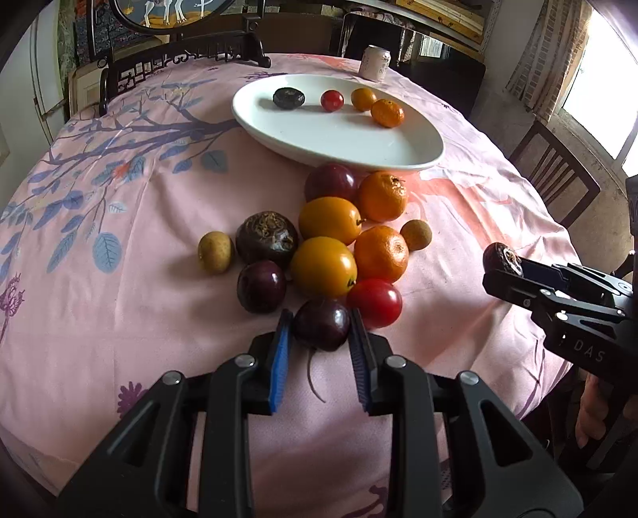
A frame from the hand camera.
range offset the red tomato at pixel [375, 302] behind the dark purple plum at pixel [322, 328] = 2 centimeters
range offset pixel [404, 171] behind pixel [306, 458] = 10 centimeters
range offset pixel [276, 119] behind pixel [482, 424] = 21 centimeters
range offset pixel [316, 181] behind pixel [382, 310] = 4 centimeters
